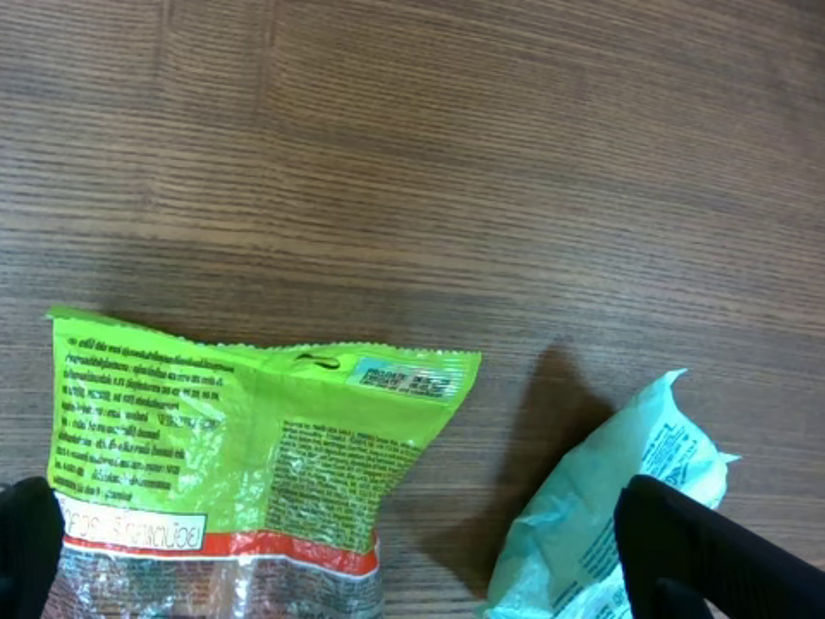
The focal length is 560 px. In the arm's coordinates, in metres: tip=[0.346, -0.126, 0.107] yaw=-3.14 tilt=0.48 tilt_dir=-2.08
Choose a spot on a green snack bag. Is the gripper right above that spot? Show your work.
Green snack bag: at (256, 432)
Where the gripper would land: (270, 402)
Gap right in the image ≈ -0.004 m
Gap up in the image ≈ -0.010 m
Image right, in the arm's axes = (cos(yaw), sin(yaw)) = (cos(-3.14), sin(-3.14)) = (-1.000, -0.002)
Image up, in the arm's axes = (-sin(yaw), cos(yaw)) = (0.002, -1.000)
Move = gap right × image right + gap up × image up = -0.004 × (-1.000, -0.002) + (-0.010) × (0.002, -1.000) = (0.004, 0.010) m
New position = tip + move = (0.346, -0.126) + (0.004, 0.010) = (0.350, -0.116) m
Distance to move = √(0.004² + 0.010²) = 0.011 m
Lined up (within 0.02 m)? 0.011 < 0.02, so yes
